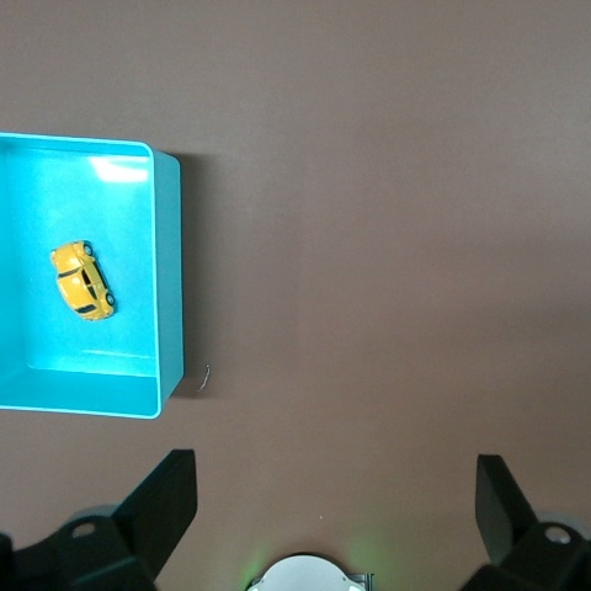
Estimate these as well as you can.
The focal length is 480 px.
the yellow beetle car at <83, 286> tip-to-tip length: 10.5cm
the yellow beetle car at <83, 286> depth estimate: 60.4cm
